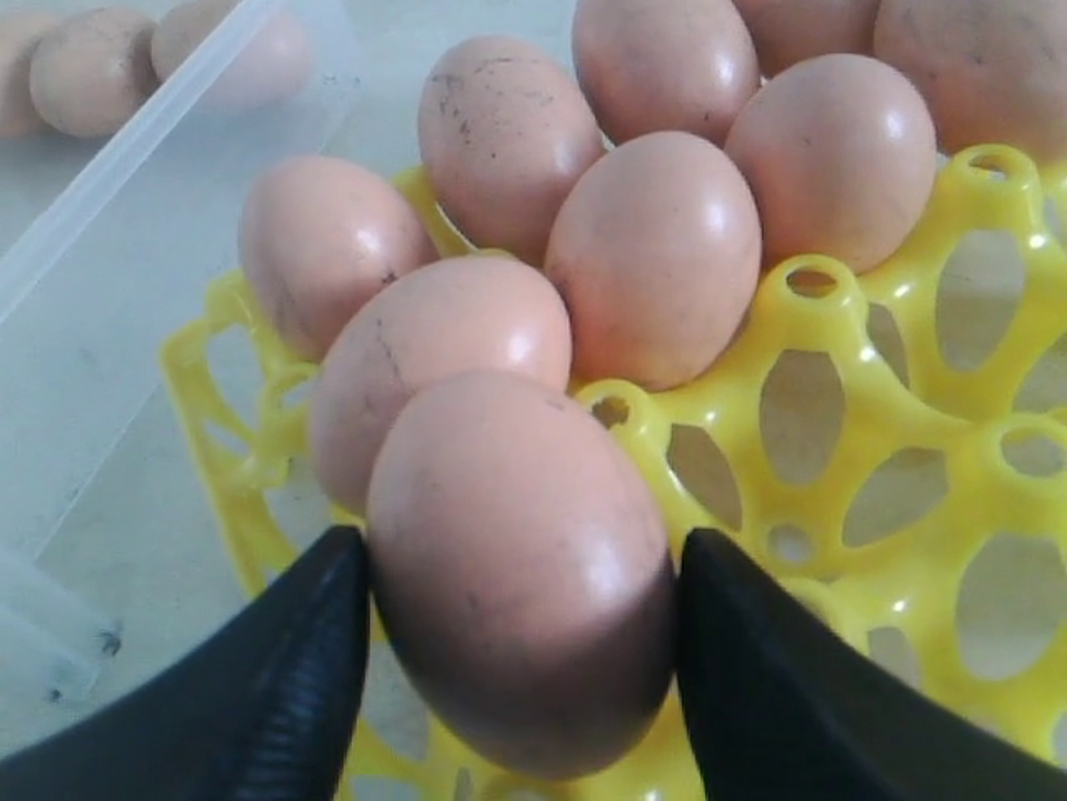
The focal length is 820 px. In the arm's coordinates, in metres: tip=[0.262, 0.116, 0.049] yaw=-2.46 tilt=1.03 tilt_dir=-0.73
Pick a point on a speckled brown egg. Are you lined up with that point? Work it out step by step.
Speckled brown egg: pixel (469, 312)
Where the gripper would land if it went straight down: (526, 582)
Offset right in the picture ≈ -0.008 m
Offset up in the picture ≈ 0.044 m
Picture right, in the arm's axes = (cos(yaw), sin(yaw)) = (cos(-2.46), sin(-2.46)) = (-0.777, -0.630)
Picture up, in the arm's axes = (-sin(yaw), cos(yaw)) = (0.630, -0.777)
Move = offset right × picture right + offset up × picture up = -0.008 × (-0.777, -0.630) + 0.044 × (0.630, -0.777) = (0.034, -0.029) m
Target = tip + move = (0.262, 0.116) + (0.034, -0.029) = (0.296, 0.087) m
Distance to move = √(0.034² + (-0.029)²) = 0.045 m
Lined up (within 0.02 m)? 0.045 ≥ 0.02, so no
